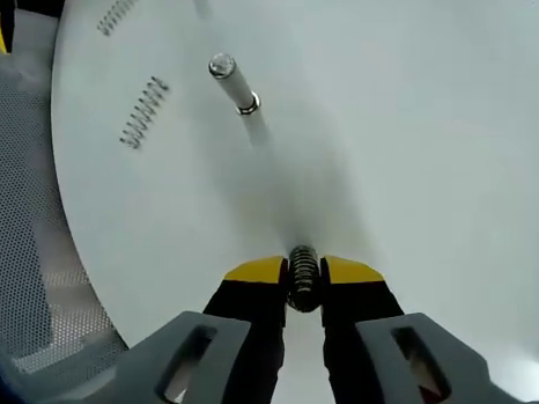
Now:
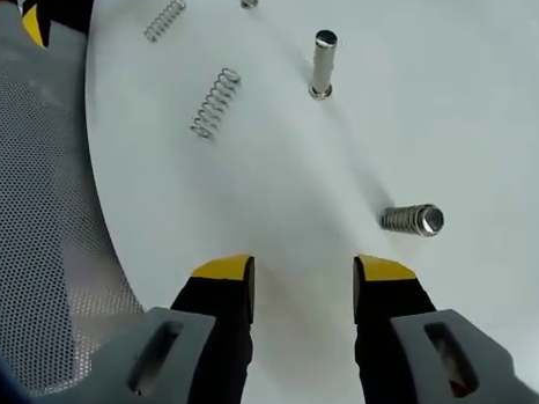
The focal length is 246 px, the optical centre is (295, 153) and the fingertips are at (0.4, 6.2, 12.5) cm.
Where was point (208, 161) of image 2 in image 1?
[134, 171]
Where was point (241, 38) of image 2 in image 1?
[182, 35]
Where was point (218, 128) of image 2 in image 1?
[145, 137]
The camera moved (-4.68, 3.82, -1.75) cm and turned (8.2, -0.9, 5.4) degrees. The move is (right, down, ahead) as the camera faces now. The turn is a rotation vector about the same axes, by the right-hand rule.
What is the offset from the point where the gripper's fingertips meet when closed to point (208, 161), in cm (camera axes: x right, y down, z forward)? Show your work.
Same point in image 1: (134, 171)
Lens distortion: too large to triangulate
Depth ≈ 16.1 cm
Right of the camera ≈ -5.9 cm
Down from the camera ≈ 0.5 cm
From the fingertips = (right, down, depth) - fingertips = (-5.9, 0.5, 16.1) - (0.4, 6.2, 12.5) = (-6.3, -5.7, 3.6) cm
Between the fingers? no
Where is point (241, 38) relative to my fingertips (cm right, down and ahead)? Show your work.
Same point in image 1: (182, 35)
Lens distortion: too large to triangulate
Depth ≈ 18.8 cm
Right of the camera ≈ -4.6 cm
Down from the camera ≈ -9.7 cm
From the fingertips = (right, down, depth) - fingertips = (-4.6, -9.7, 18.8) - (0.4, 6.2, 12.5) = (-5.0, -15.9, 6.3) cm
Between the fingers? no
